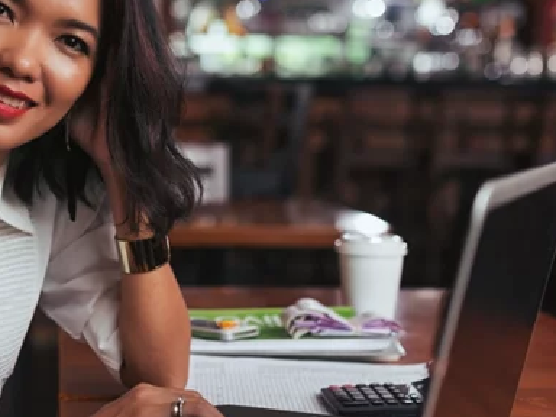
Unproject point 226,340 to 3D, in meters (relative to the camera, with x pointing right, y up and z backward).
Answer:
(-0.07, -0.17, -1.55)

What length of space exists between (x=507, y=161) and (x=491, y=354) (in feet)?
17.3

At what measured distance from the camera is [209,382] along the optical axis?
1365mm

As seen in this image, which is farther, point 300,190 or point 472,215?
point 300,190

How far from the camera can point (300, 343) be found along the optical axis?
1.51 meters

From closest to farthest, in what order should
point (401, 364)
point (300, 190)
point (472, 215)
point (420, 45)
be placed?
point (472, 215), point (401, 364), point (300, 190), point (420, 45)

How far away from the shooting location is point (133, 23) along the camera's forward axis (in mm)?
1248

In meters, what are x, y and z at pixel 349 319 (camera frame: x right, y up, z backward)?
(0.09, -0.15, -1.64)

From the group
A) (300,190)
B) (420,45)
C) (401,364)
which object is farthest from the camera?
(420,45)

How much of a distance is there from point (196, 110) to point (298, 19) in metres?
3.86

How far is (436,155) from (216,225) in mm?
3473

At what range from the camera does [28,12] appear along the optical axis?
1.17 meters

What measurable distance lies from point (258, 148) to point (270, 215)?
8.41ft

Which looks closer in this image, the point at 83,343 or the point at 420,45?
the point at 83,343

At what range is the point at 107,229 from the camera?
1463mm

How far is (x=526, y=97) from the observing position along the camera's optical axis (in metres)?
6.46

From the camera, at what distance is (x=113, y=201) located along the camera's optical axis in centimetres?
139

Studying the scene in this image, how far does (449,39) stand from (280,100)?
472 centimetres

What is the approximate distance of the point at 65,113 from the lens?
1.26 meters

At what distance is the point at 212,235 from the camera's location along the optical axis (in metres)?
2.66

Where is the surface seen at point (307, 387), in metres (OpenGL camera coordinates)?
(0.03, -0.19, -1.34)

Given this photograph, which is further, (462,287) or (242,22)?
(242,22)

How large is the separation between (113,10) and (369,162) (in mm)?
4883
